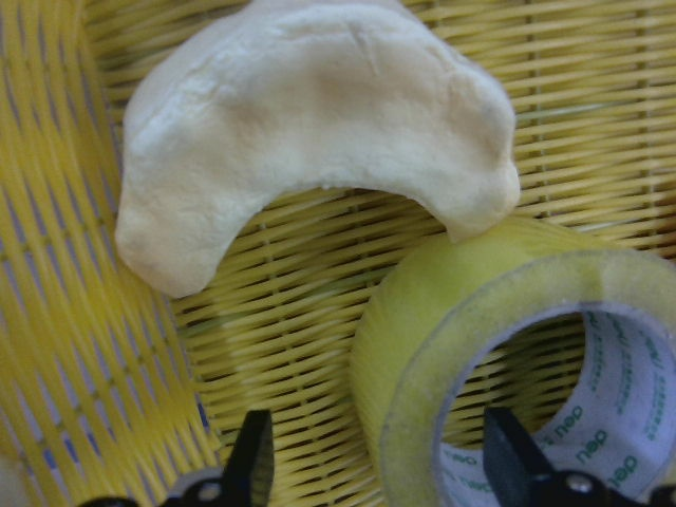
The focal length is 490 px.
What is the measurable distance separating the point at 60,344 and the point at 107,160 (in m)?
0.056

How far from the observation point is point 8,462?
0.110 m

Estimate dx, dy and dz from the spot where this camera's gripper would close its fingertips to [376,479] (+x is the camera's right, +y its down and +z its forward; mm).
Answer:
(3, 32, 35)

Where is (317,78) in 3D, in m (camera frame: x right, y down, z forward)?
(-0.005, -0.041, 0.114)

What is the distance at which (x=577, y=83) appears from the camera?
0.166 metres

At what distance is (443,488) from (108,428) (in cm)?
9.5

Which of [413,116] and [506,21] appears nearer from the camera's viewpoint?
[413,116]

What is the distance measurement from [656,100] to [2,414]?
0.216 meters

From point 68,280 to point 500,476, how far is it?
12.2 centimetres

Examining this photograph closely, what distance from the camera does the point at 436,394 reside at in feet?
0.426

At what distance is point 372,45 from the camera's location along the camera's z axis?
111 mm

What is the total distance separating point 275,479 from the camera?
0.116 meters

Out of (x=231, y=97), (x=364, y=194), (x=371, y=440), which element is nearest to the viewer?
(x=231, y=97)

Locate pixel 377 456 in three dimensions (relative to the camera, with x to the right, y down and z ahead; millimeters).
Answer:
(10, 56, 134)

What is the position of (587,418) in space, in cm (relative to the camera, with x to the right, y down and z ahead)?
(9.3, 6.2, 18.3)

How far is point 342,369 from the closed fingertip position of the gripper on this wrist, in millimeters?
28

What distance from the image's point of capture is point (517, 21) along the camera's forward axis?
15.9 cm

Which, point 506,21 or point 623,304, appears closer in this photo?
point 623,304

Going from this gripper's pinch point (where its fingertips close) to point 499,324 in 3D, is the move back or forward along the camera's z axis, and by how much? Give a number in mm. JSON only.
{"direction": "back", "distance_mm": 33}

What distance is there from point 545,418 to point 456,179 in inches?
4.71

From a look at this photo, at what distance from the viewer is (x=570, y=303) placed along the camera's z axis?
12.9 centimetres

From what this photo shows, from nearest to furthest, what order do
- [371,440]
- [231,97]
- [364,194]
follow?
[231,97], [371,440], [364,194]

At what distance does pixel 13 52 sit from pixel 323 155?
0.270 feet

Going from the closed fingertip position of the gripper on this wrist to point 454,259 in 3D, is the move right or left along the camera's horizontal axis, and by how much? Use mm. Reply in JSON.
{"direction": "right", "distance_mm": 22}

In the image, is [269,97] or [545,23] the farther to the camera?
[545,23]

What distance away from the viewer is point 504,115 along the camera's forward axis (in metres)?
0.127

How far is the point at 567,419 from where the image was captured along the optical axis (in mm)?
191
